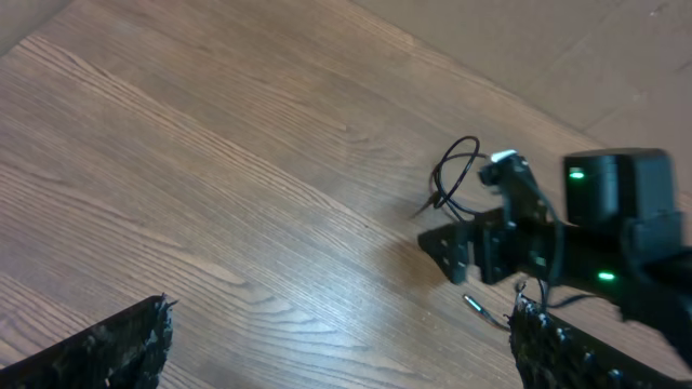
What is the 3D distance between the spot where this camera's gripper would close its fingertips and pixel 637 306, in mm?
282

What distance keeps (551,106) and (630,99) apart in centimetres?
11.9

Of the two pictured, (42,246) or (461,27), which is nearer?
(42,246)

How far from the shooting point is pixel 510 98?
673 mm

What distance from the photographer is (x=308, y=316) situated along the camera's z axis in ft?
1.509

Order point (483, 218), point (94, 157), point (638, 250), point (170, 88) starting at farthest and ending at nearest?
point (170, 88), point (94, 157), point (483, 218), point (638, 250)

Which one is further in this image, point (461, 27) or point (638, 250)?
point (461, 27)

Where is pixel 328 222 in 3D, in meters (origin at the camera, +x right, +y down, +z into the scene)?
(-0.028, 0.039, 0.509)

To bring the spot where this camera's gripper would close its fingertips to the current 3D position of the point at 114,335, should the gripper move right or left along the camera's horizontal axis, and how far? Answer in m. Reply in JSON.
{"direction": "left", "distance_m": 0.047}

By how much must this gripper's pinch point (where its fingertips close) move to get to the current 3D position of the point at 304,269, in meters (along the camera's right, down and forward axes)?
(-0.057, 0.068, 0.383)

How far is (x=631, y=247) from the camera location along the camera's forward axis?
0.263 meters

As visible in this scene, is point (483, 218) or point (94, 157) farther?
point (94, 157)

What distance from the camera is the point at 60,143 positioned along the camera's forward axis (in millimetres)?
465

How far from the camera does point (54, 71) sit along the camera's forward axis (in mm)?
496

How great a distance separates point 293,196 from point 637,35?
55.8 cm

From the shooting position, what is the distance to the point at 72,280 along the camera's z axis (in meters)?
0.416

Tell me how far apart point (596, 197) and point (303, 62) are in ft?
1.560

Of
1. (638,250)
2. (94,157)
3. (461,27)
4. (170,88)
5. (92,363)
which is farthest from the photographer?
(461,27)

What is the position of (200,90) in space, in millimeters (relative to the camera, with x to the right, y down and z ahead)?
(-224, -161, 536)

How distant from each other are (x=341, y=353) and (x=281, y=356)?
76 millimetres

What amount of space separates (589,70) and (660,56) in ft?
0.286

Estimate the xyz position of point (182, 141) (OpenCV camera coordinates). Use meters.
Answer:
(-0.237, -0.078, 0.502)

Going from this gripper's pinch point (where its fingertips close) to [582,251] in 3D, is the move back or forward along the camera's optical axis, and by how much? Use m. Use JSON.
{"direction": "forward", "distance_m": 0.207}

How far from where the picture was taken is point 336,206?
519mm

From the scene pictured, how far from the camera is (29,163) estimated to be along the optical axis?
1.472 feet

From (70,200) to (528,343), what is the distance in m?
0.535

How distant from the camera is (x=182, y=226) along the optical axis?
18.24 inches
